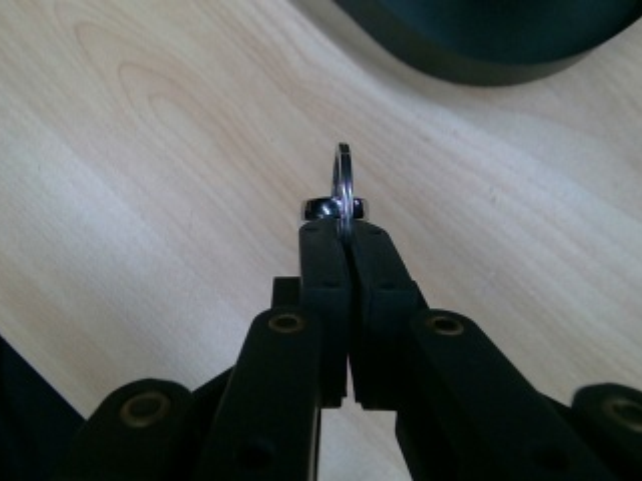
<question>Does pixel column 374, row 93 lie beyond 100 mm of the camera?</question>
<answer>yes</answer>
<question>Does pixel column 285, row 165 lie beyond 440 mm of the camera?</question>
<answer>no</answer>
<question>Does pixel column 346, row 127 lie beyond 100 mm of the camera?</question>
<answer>yes</answer>
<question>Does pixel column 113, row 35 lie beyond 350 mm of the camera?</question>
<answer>no</answer>
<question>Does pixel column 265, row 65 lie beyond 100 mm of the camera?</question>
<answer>yes</answer>
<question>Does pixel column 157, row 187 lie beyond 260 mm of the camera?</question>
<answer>no</answer>
